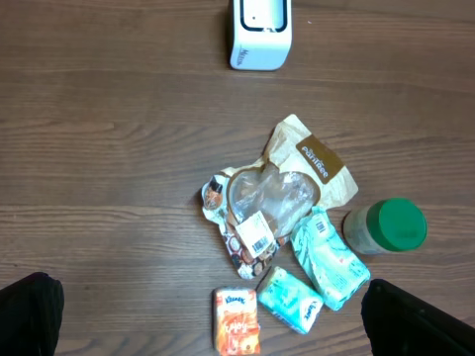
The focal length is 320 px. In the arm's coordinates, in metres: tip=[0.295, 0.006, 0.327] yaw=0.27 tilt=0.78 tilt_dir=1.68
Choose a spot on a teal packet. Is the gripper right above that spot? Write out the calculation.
Teal packet: at (337, 272)
Spot straight below the gripper: (166, 285)
Gap right in the image: about 0.222 m
Gap up in the image: about 0.017 m
Image right, in the arm's axes = (cos(yaw), sin(yaw)) = (cos(0.27), sin(0.27)) = (0.964, 0.267)
Image up, in the arm's axes = (-sin(yaw), cos(yaw)) = (-0.267, 0.964)
Move = gap right * image right + gap up * image up = 0.222 * (0.964, 0.267) + 0.017 * (-0.267, 0.964) = (0.209, 0.076) m
New position = tip + move = (0.295, 0.006) + (0.209, 0.076) = (0.504, 0.082) m
Length of the move = sqrt(0.209^2 + 0.076^2) = 0.222 m
Lined up (within 0.02 m)? 0.222 >= 0.02, so no
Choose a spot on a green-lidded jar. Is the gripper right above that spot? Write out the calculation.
Green-lidded jar: at (385, 225)
Spot straight below the gripper: (166, 285)
Gap right in the image: about 0.257 m
Gap up in the image: about 0.070 m
Image right, in the arm's axes = (cos(yaw), sin(yaw)) = (cos(0.27), sin(0.27)) = (0.964, 0.267)
Image up, in the arm's axes = (-sin(yaw), cos(yaw)) = (-0.267, 0.964)
Move = gap right * image right + gap up * image up = 0.257 * (0.964, 0.267) + 0.070 * (-0.267, 0.964) = (0.229, 0.136) m
New position = tip + move = (0.295, 0.006) + (0.229, 0.136) = (0.524, 0.142) m
Length of the move = sqrt(0.229^2 + 0.136^2) = 0.266 m
Lined up (within 0.02 m)? 0.266 >= 0.02, so no
